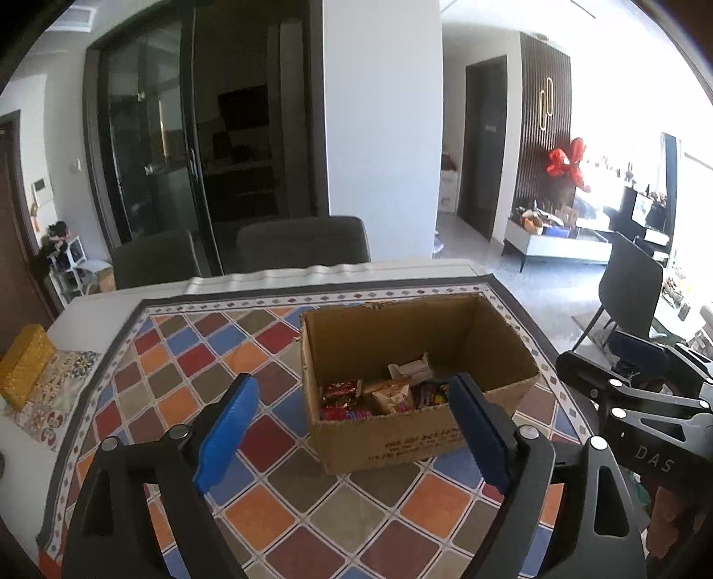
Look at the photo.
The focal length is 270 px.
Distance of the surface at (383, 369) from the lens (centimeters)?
38.7 centimeters
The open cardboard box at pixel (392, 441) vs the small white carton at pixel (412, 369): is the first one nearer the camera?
yep
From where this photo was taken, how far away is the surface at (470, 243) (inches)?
104.2 inches
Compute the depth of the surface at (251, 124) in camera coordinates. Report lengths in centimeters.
271.3 centimeters
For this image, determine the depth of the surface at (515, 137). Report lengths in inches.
73.1 inches
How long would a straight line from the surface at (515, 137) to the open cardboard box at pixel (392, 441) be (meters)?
2.741 meters
